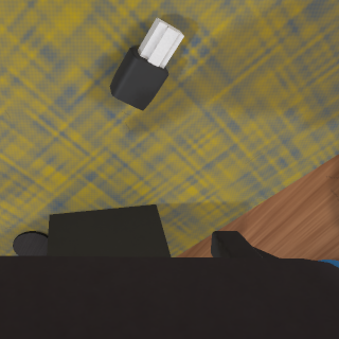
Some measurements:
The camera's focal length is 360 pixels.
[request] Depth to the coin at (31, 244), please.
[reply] Approximately 20.7 cm.
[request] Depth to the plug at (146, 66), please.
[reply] Approximately 14.6 cm.
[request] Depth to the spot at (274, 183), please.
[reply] Approximately 22.1 cm.
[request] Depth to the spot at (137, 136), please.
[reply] Approximately 18.1 cm.
